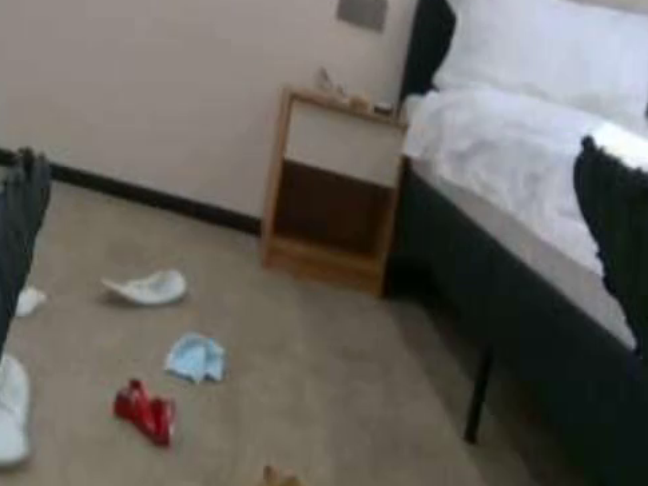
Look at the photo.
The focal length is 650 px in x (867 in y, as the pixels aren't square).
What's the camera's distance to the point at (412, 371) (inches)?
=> Around 67.7 inches.
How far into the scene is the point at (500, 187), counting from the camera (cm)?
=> Approximately 140.1 centimetres.
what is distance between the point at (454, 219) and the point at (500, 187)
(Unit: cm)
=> Straight line: 40.7 centimetres.
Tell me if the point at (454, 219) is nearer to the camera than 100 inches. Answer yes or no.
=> yes
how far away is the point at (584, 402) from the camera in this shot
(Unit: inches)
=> Maybe 45.9 inches.
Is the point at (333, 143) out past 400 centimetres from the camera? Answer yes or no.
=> no
